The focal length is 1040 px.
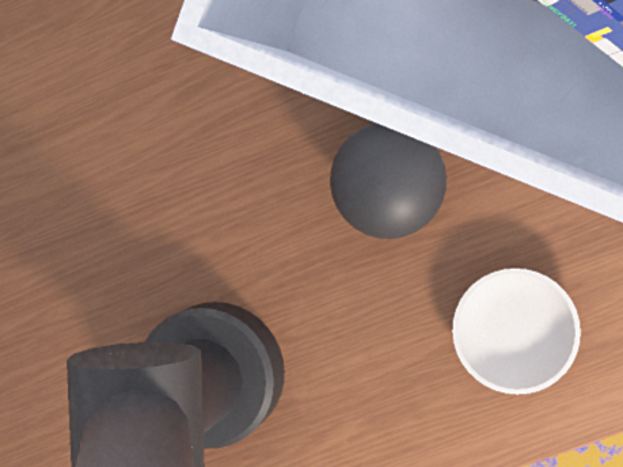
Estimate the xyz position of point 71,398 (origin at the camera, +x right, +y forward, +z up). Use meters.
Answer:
(-0.132, 0.591, -0.091)

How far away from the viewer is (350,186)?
63.3cm

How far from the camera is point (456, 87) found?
678mm

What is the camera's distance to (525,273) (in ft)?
2.166

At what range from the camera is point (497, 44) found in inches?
26.32

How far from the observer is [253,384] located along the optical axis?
0.699 m

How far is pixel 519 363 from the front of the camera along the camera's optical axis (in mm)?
683

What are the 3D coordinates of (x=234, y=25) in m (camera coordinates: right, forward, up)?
(-0.043, 0.592, 0.117)

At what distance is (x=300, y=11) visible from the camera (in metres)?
0.698

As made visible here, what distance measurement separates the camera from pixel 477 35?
2.202 feet

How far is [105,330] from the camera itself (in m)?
0.760
